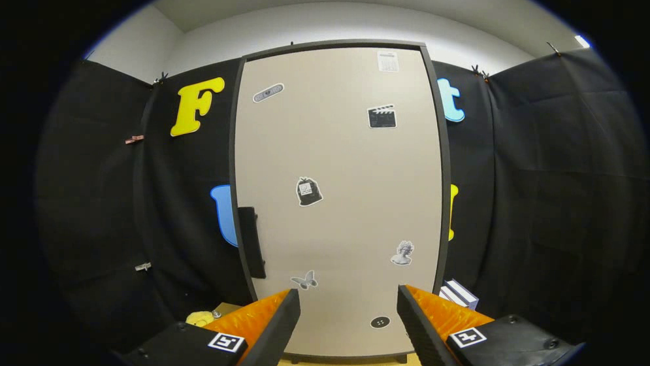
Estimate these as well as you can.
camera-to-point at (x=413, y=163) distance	305 millimetres
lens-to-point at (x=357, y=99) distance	316 millimetres
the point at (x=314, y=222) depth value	324 millimetres
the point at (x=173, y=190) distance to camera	773 millimetres
